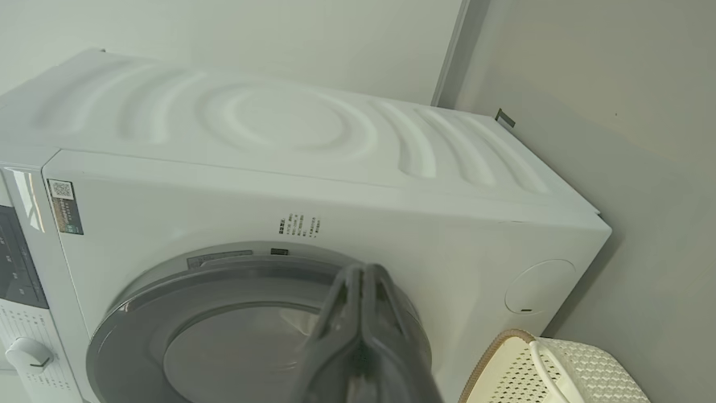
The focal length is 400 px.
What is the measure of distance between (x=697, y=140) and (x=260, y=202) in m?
0.52

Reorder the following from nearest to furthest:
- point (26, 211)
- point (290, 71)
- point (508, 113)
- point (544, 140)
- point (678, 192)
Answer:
point (26, 211), point (678, 192), point (544, 140), point (508, 113), point (290, 71)

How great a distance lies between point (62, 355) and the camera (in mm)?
500

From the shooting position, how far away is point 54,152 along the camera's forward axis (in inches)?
15.84

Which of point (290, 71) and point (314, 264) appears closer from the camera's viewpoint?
point (314, 264)

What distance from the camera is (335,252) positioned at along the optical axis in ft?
1.60

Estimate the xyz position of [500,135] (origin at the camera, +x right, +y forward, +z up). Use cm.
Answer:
(24.7, 69.4, 11.3)

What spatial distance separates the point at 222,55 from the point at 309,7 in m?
0.23

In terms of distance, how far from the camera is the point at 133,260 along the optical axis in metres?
0.45

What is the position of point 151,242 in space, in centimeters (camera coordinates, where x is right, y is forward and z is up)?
(-22.7, 44.0, -4.6)

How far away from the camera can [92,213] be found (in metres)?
0.41

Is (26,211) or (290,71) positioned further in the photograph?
(290,71)

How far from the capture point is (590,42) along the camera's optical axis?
2.209ft

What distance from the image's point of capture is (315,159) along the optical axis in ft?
1.57

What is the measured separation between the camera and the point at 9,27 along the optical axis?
0.87 meters

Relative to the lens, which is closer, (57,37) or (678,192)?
(678,192)

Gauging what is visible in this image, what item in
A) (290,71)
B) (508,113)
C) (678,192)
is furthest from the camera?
(290,71)

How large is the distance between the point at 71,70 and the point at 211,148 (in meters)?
0.29

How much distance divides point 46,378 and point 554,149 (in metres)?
0.88

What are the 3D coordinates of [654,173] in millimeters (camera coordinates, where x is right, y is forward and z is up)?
(392, 516, 37)

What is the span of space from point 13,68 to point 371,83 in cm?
82.3

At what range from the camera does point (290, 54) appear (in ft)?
3.21

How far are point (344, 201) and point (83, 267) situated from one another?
0.30 meters
